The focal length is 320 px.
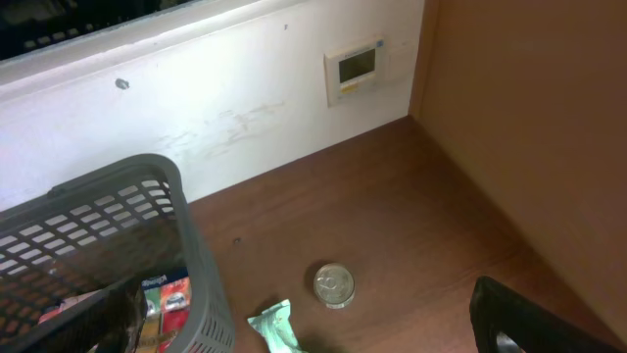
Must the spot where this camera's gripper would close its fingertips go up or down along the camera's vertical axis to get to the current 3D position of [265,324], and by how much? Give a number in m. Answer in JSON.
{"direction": "down", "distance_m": 0.216}

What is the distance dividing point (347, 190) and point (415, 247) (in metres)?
0.192

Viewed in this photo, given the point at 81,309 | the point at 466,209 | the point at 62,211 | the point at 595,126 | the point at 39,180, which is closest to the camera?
the point at 81,309

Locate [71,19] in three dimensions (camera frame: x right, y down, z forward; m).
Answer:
(-0.368, -0.240, 0.484)

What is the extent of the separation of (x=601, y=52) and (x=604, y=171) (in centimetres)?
16.2

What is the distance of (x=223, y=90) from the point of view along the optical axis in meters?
0.573

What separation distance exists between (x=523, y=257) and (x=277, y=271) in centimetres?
47.4

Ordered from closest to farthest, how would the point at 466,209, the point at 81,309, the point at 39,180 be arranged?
the point at 81,309
the point at 39,180
the point at 466,209

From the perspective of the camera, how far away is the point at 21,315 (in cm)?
54.7

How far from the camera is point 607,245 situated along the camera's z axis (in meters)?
0.477

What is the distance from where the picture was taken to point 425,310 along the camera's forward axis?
0.563m

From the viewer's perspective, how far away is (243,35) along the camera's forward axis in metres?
0.513

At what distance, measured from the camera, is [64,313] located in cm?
7.1

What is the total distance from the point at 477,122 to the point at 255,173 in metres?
0.501

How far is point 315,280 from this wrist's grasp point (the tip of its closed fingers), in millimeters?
515

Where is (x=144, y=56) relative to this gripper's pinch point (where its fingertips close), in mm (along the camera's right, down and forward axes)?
(-250, -214, 379)

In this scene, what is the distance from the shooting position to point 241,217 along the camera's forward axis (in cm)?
71.5

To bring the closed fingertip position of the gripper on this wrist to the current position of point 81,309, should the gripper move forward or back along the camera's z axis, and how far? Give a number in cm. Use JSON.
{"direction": "back", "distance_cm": 2.4}

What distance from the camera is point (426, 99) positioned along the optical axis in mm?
766

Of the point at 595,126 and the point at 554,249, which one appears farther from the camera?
the point at 554,249

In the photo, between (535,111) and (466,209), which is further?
(466,209)

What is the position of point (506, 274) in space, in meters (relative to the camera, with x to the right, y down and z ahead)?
(0.363, 0.183, 0.585)

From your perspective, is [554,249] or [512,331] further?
[554,249]

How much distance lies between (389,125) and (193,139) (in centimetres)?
49.1

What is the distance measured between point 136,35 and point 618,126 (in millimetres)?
656

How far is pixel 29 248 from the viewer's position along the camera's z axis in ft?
1.599

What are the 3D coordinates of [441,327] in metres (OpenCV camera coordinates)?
(0.226, 0.262, 0.545)
